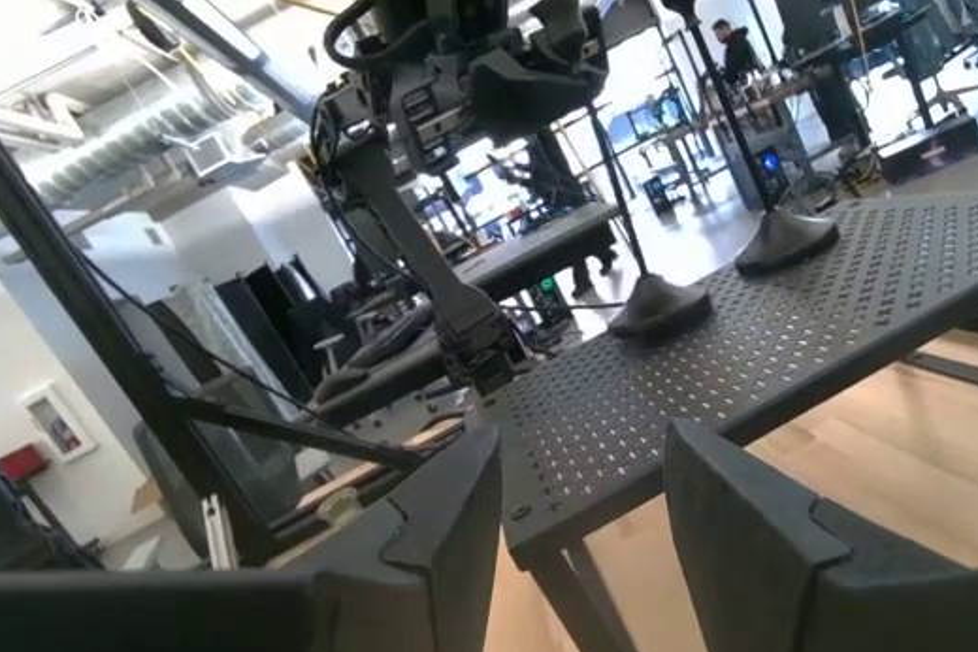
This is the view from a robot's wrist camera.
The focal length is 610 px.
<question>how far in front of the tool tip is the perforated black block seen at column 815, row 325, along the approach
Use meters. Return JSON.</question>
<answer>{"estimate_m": 0.180}</answer>
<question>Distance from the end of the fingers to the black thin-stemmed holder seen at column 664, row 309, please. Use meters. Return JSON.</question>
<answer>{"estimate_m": 0.290}</answer>
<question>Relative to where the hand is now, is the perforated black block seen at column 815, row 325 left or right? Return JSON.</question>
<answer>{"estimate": "right"}</answer>
